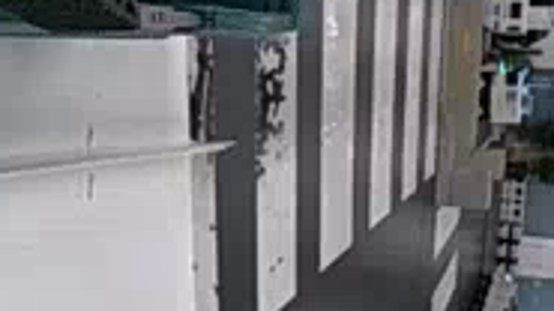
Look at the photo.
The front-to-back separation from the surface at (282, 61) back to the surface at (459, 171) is three hundred ninety-eight centimetres.
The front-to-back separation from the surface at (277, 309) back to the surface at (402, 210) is two hundred twenty-seven centimetres.
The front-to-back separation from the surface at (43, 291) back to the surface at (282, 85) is two hundred twenty-nine centimetres.
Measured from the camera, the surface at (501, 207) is one thousand four hundred four centimetres away.
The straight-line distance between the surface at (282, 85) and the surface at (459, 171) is four hundred forty-two centimetres.
